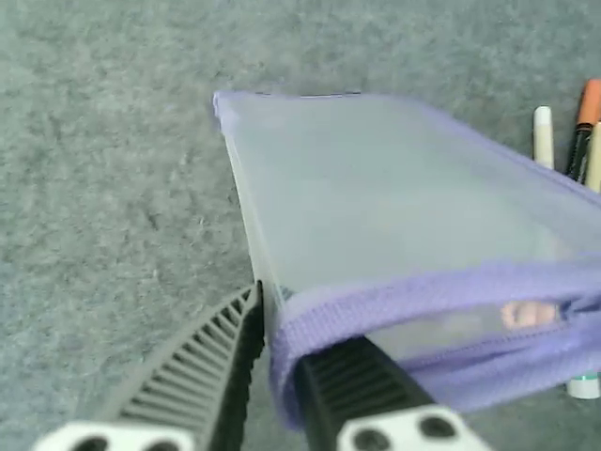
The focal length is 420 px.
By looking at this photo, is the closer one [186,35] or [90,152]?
[90,152]

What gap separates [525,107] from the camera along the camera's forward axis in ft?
1.096

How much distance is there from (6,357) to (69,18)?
8.08 inches

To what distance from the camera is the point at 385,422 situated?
7.5 centimetres

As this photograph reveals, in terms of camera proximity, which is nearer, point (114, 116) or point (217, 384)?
point (217, 384)

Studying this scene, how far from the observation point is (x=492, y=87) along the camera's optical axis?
330 millimetres

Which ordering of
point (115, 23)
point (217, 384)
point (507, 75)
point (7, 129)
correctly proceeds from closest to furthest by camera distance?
point (217, 384)
point (7, 129)
point (115, 23)
point (507, 75)

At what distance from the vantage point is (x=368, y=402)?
84mm

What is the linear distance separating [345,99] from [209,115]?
0.095 metres

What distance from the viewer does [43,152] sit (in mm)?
252

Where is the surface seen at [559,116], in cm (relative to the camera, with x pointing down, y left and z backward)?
(-8.8, -20.8, -34.1)

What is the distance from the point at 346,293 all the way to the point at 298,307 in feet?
0.042

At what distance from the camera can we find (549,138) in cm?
32.5

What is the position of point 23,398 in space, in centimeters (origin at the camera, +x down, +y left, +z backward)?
(9.5, 15.3, -23.4)

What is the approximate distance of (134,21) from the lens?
0.274 metres

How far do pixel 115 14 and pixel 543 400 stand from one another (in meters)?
0.394

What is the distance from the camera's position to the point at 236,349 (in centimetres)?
10.2
